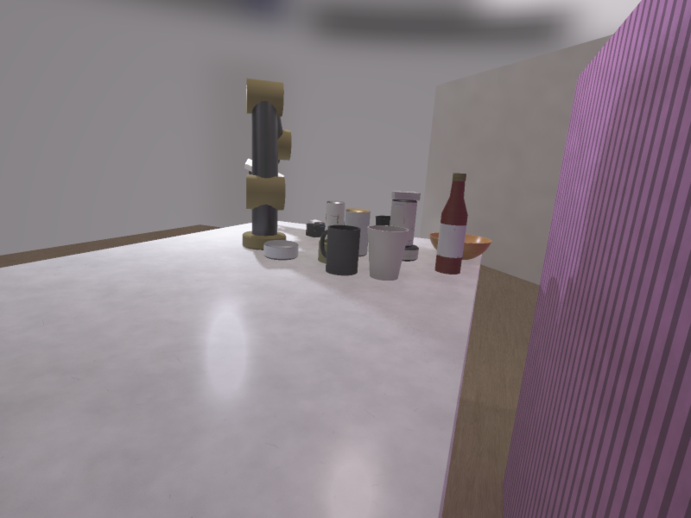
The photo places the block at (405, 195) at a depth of 992 millimeters.
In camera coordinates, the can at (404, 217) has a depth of 992 millimeters.
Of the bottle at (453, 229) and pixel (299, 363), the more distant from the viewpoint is the bottle at (453, 229).
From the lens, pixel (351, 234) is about 820 millimeters away.
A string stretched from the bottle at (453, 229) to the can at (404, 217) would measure 148 millimeters.
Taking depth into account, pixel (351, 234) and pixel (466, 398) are 1582 millimeters apart.
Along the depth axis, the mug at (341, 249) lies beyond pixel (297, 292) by 117 millimeters.
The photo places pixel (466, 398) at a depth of 2043 millimeters.
